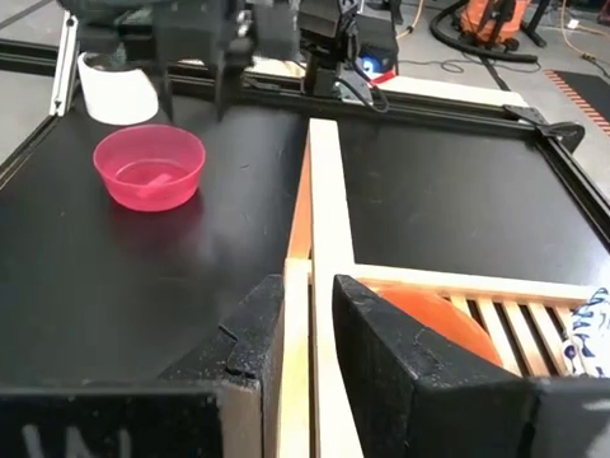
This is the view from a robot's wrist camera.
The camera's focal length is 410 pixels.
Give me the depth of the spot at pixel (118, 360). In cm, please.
I'd say 31.8 cm.
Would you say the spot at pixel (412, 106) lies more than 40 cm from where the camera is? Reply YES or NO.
YES
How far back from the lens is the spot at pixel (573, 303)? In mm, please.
It's about 426 mm away.
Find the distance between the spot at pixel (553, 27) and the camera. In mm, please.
It's roughly 4824 mm from the lens.
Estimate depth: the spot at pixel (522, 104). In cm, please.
I'd estimate 77.2 cm.
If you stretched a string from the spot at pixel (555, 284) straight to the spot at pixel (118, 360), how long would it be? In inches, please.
Roughly 16.6 in in a straight line.
